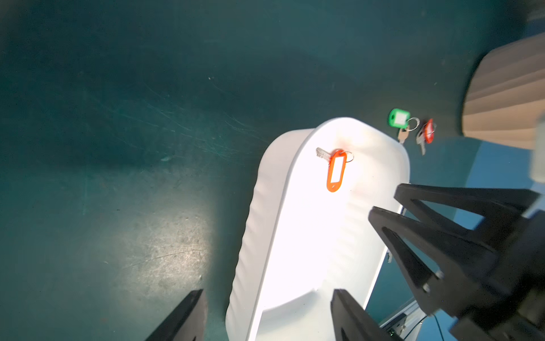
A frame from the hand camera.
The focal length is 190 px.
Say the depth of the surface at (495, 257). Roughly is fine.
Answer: 0.11 meters
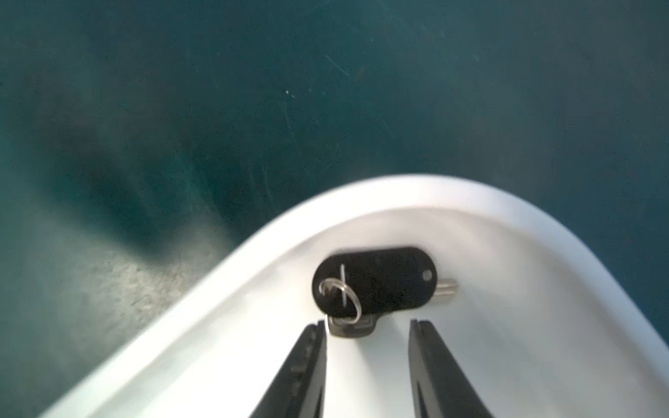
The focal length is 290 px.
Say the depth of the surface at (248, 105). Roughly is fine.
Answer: 0.12 meters
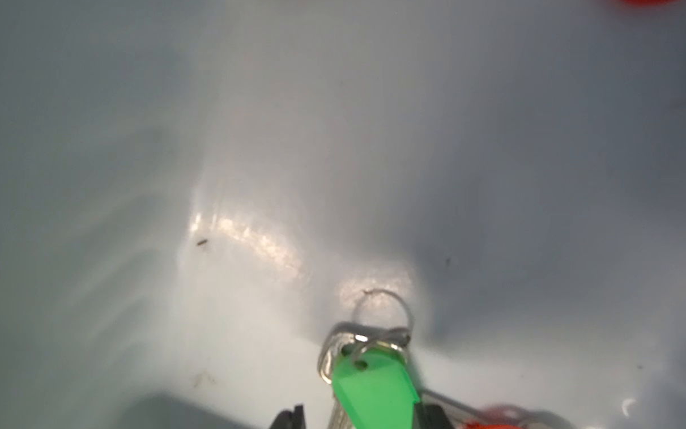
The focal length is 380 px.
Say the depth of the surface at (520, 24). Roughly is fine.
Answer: 0.08 meters
